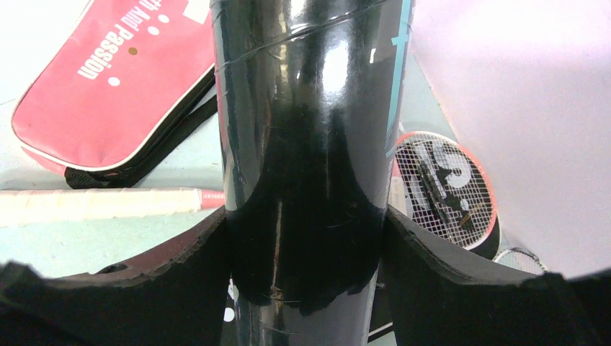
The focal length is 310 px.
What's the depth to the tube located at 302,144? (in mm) 90
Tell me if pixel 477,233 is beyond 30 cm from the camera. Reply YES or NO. YES
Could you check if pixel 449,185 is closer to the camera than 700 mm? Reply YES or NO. YES
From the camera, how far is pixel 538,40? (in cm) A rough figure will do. 50
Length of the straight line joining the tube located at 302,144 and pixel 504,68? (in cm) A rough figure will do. 60
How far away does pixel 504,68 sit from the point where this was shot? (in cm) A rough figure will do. 55
